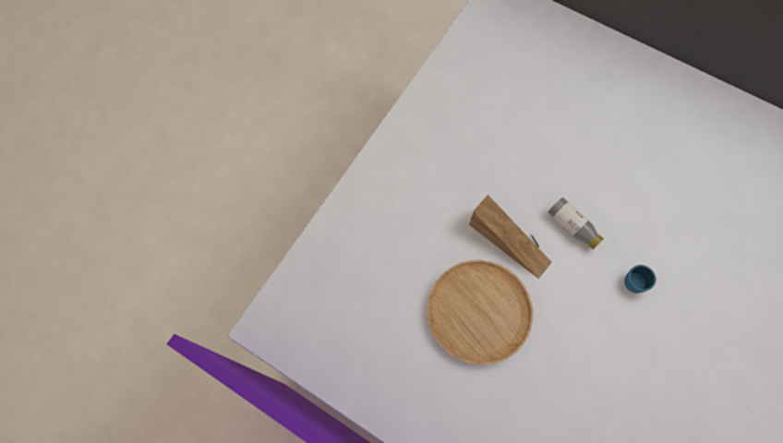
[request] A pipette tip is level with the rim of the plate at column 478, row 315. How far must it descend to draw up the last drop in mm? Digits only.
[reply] 13
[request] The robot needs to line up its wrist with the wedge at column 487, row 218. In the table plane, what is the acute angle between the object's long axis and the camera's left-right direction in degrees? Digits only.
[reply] 41
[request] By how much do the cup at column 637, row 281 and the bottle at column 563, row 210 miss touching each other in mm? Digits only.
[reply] 72
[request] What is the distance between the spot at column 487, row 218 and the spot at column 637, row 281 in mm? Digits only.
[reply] 315
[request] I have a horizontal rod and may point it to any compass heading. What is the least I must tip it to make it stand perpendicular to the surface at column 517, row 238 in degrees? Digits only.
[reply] 65
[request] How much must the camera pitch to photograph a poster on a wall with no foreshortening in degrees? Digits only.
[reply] 70
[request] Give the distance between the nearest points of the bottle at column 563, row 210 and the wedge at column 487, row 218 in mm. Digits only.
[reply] 65
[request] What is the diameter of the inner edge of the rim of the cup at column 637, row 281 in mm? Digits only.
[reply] 44
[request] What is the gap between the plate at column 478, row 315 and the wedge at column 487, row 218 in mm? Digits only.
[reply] 27
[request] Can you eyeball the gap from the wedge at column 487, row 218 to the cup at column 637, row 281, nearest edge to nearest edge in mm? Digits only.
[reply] 137
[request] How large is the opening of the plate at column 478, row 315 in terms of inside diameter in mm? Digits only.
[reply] 189
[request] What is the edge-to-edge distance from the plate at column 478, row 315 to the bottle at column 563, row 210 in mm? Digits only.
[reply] 139
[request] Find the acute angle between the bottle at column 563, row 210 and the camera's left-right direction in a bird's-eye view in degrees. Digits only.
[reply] 48
